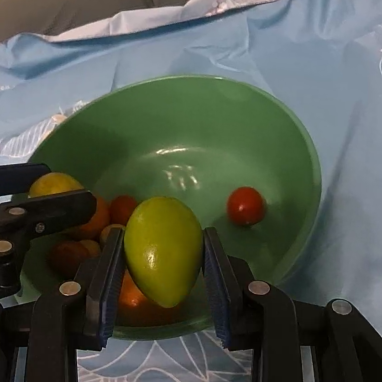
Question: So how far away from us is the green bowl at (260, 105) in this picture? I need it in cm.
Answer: Depth: 19.9 centimeters.

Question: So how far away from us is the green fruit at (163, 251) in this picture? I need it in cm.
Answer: Depth: 9.8 centimeters.

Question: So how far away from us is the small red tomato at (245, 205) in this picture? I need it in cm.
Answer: Depth: 19.6 centimeters.

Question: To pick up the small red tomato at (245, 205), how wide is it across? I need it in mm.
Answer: I'd estimate 29 millimeters.

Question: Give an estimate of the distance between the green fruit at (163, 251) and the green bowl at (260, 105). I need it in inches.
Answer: 5.7 inches or so.

